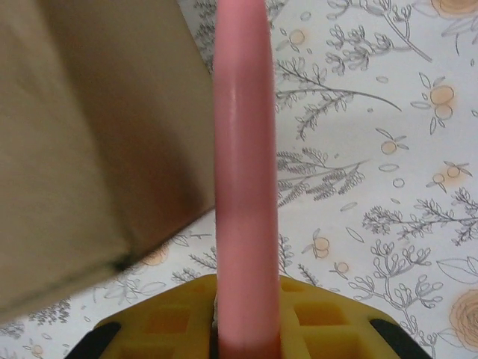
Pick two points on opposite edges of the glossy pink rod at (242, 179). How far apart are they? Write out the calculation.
Real span ≈ 1.1 cm
Edge pixels: (215, 180), (275, 179)
Span in the image = √((275 − 215)² + (180 − 179)²) = 60 px
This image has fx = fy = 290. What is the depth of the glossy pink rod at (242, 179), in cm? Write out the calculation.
Depth = focal length × real span ÷ span in the image = 290 × 1.1 ÷ 60 = 5.3 cm
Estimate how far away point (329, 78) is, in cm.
18.2
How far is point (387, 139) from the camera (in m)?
0.179
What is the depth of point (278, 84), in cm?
18.8
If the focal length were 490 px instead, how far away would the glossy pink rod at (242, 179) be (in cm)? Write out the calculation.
Depth = focal length × real span ÷ span in the image = 490 × 1.1 ÷ 60 = 9.0 cm
